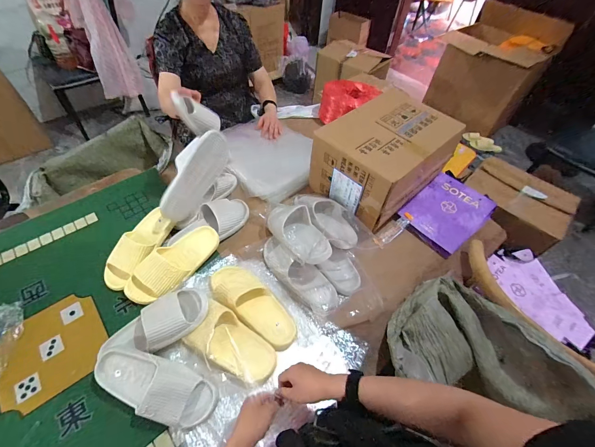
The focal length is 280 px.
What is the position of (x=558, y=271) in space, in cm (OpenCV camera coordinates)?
(149.9, 27.4, 160.4)

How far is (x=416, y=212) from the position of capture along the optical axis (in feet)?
2.87

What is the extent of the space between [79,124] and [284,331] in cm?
203.4

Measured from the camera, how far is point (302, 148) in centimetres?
103.6

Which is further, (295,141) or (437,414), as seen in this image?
(295,141)

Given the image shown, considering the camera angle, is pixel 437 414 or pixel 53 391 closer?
pixel 437 414

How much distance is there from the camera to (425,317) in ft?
2.29

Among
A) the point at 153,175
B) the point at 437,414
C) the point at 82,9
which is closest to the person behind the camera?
the point at 437,414

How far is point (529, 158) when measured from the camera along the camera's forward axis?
5.854 ft

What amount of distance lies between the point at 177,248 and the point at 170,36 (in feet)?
2.55

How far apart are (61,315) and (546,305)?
1314 millimetres

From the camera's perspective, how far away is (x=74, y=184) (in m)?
0.98

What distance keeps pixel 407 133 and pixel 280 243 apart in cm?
47.0

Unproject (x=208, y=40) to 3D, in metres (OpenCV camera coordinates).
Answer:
(-0.335, -0.685, 1.042)

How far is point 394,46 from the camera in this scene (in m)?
2.41

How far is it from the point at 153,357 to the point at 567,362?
2.841ft

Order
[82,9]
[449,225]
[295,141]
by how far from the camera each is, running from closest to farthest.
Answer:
[449,225] → [295,141] → [82,9]

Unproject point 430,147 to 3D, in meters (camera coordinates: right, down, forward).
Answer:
(0.362, -0.205, 0.756)

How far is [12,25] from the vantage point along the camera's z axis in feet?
5.13

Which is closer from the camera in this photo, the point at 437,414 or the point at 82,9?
the point at 437,414

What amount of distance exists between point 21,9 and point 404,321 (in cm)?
246.2

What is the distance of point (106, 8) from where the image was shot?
154.4 centimetres

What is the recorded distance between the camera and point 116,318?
67.6 cm
